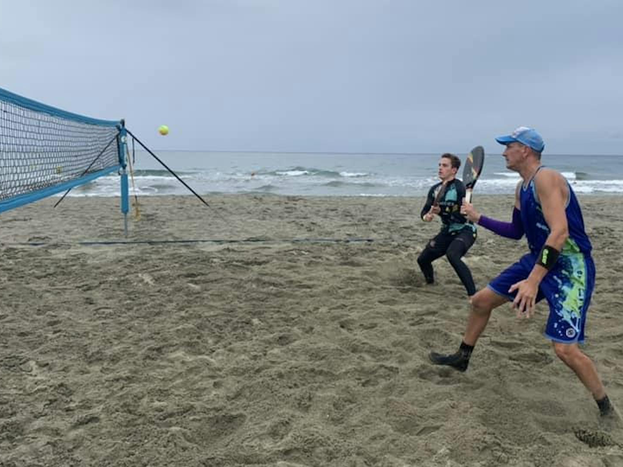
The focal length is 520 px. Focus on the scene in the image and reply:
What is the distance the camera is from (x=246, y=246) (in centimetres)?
684

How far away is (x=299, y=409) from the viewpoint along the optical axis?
111 inches

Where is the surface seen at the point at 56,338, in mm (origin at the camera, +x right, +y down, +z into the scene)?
(-1814, 754, 3839)

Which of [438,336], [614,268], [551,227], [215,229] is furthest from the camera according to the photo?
[215,229]

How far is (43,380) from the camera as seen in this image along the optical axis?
3.22 metres

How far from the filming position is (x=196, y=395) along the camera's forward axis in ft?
9.84

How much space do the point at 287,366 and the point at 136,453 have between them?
1.07 meters

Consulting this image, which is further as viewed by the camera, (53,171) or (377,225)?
(377,225)

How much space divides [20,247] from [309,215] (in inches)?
199

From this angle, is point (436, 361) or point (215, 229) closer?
point (436, 361)

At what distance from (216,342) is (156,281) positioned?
172 cm

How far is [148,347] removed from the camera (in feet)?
12.0

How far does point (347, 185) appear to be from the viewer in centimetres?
2366

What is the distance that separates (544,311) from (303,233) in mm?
4248

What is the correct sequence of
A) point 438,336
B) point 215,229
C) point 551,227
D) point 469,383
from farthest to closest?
1. point 215,229
2. point 438,336
3. point 469,383
4. point 551,227

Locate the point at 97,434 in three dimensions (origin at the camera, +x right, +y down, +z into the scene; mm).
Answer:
(-1057, 1000, 2649)

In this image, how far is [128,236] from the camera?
7.55 m

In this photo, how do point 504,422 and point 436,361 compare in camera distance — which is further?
point 436,361

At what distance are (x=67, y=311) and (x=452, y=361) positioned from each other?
10.2 ft

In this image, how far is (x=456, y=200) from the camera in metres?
4.71

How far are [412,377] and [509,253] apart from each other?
408 cm

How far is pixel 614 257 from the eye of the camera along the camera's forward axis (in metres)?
6.18

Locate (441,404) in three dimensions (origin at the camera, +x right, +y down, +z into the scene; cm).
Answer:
(72, 94, 280)
